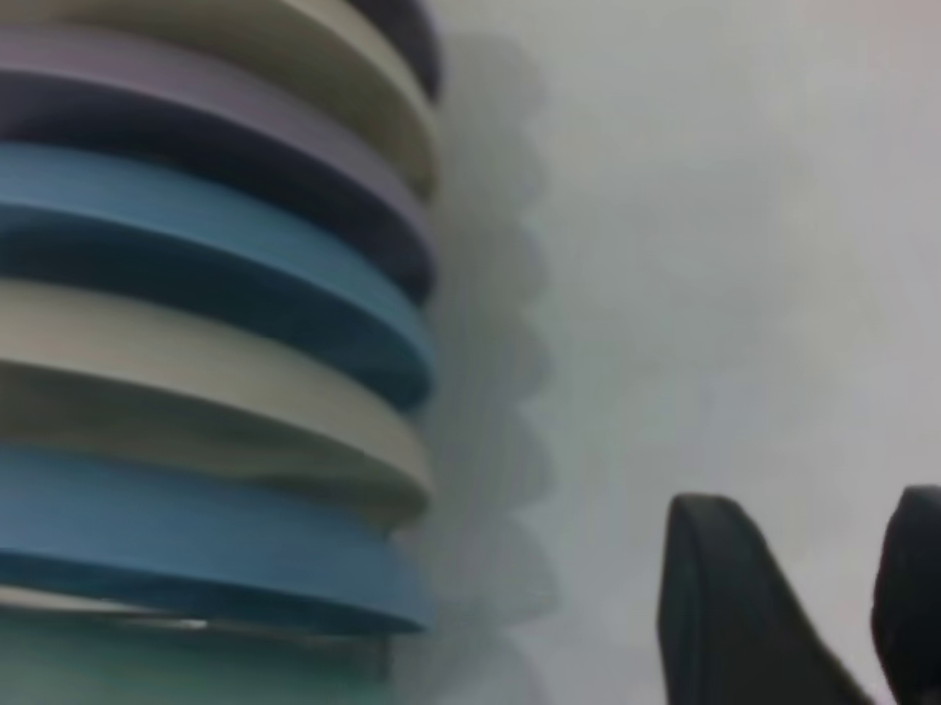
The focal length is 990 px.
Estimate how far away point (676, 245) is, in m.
0.354
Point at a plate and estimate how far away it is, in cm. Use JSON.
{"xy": [40, 364], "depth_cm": 21.6}
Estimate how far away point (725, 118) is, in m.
0.358
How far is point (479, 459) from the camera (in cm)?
36.6
